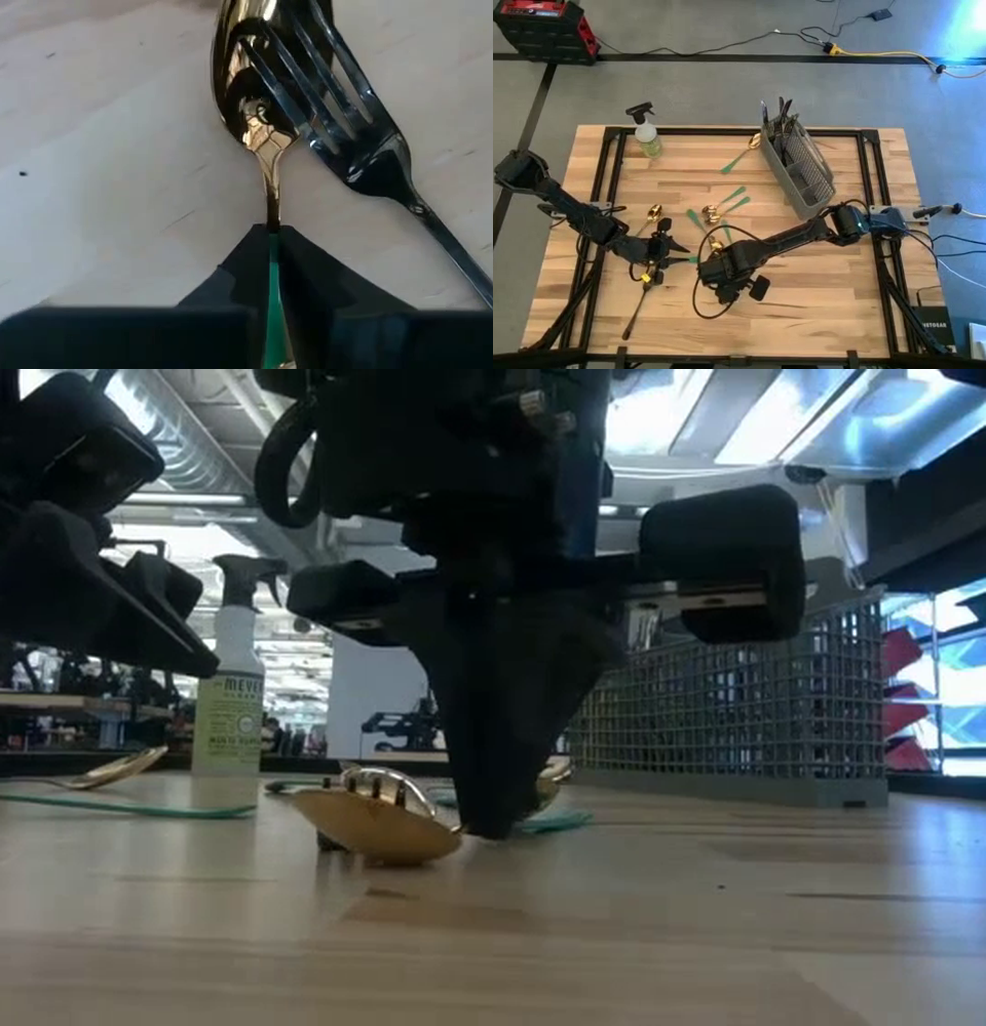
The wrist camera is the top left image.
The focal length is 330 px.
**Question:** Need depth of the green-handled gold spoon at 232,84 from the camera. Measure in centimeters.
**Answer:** Approximately 9.8 centimeters.

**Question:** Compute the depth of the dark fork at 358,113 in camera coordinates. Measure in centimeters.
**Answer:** Approximately 10.1 centimeters.

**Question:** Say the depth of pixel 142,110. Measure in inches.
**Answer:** Approximately 3.9 inches.

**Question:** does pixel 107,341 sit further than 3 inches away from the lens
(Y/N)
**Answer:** N.

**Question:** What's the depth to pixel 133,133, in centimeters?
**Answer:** Approximately 10.2 centimeters.

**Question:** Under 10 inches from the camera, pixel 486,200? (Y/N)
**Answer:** Y.

